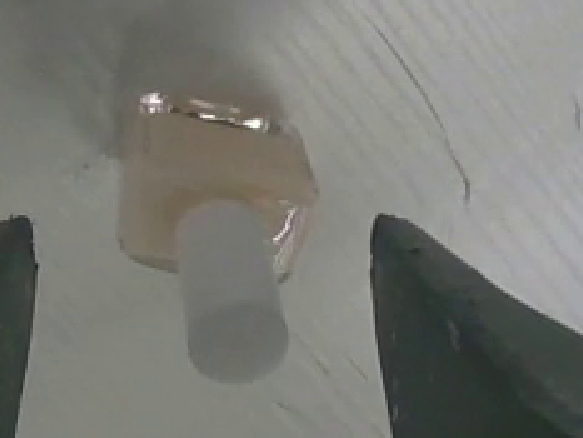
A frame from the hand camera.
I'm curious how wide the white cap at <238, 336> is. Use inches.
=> 0.6
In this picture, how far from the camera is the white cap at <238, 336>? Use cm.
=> 16.1
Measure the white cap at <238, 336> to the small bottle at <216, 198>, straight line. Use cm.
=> 3.1
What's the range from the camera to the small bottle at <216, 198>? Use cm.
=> 18.3
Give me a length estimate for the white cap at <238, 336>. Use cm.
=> 3.3
